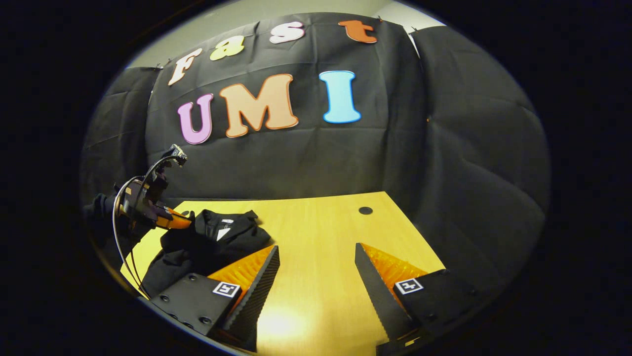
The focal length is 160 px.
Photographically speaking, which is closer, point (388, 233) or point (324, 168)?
point (388, 233)

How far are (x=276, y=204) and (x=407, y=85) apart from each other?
906 mm

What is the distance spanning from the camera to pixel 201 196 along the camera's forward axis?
815 millimetres

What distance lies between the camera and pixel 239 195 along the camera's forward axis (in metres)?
0.805

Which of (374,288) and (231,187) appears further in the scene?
(231,187)

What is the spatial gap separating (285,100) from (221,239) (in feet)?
2.165

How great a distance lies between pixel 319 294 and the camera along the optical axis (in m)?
0.280

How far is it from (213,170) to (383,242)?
0.860 meters

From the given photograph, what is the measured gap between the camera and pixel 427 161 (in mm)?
675

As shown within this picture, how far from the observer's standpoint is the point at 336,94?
22.61 inches

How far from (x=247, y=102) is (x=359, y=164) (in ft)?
2.001

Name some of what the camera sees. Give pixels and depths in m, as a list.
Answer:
- yellow wooden worktop (316,233): 0.487 m

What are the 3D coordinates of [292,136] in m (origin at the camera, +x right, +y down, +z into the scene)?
(-0.087, -0.281, 0.669)

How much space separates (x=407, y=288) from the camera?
0.061 meters

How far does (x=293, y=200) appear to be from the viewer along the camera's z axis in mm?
713

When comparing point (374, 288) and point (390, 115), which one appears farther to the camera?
point (390, 115)

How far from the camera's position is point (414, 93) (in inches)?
20.94

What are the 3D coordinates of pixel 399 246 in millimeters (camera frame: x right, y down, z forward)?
(242, 168, 384)
